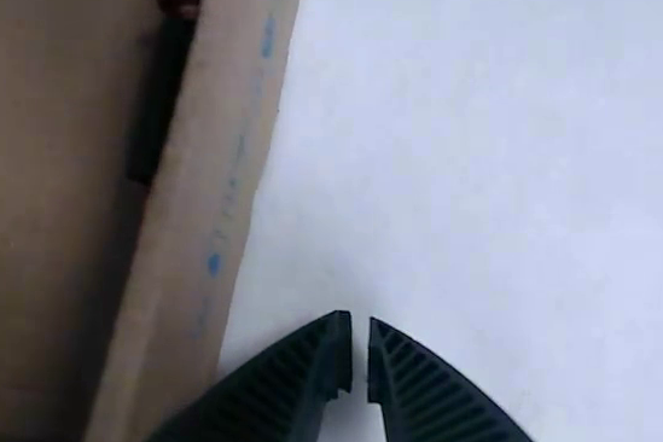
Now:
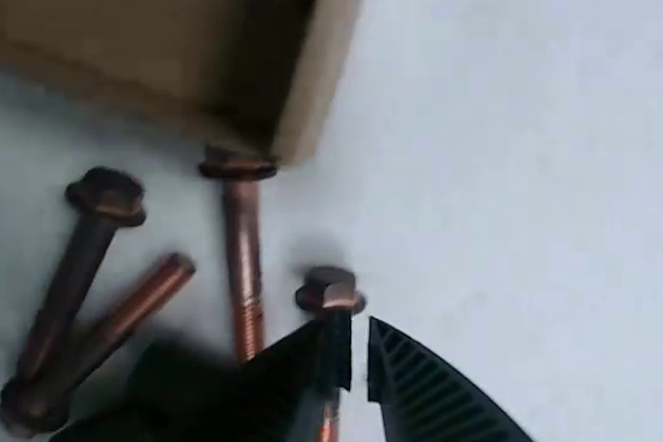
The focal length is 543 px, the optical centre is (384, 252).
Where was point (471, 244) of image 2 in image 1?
out of view
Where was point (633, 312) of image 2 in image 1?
out of view
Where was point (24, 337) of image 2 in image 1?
out of view
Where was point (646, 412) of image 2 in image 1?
out of view
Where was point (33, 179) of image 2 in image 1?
out of view
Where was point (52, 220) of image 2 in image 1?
out of view
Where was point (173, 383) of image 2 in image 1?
out of view
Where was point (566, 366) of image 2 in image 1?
out of view
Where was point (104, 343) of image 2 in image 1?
out of view
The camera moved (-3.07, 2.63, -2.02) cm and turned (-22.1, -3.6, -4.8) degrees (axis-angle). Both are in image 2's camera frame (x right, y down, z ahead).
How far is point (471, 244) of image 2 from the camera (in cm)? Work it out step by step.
In image 1: out of view, so can't triangulate
Depth ≈ 16.2 cm
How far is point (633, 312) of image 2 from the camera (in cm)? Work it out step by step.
In image 1: out of view, so can't triangulate
Depth ≈ 16.8 cm
